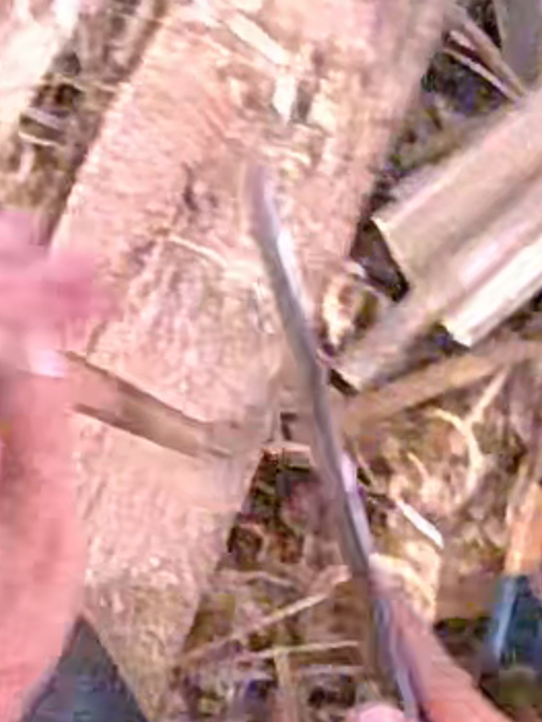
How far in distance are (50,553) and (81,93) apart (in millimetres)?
294

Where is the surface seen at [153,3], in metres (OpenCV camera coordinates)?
(-0.054, -0.167, 0.595)

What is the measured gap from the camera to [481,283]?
0.573m

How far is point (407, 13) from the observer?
0.560 metres

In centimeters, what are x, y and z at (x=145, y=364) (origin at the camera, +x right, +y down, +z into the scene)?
(-5.4, 0.1, 54.7)

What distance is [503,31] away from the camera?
0.605 metres

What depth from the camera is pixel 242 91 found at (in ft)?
1.852

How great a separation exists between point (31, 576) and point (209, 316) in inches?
9.06

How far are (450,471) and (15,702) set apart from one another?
0.272 metres

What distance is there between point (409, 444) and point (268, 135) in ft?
0.500

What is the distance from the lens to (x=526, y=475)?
0.561 metres

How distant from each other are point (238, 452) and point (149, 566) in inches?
2.40

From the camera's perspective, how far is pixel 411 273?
1.882ft

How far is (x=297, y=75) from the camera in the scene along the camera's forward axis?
565 millimetres

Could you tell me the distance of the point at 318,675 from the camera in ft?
1.871

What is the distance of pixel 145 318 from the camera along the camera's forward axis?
1.806 feet

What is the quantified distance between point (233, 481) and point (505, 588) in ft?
0.433

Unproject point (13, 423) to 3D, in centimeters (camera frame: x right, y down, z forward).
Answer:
(-6.9, 1.7, 34.2)
